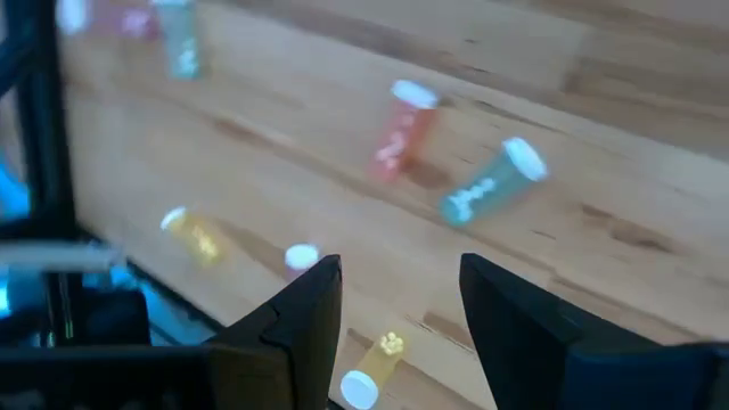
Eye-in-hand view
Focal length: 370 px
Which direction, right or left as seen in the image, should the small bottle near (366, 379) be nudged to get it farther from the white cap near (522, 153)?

left

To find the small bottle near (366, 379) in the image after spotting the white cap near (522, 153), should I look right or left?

left

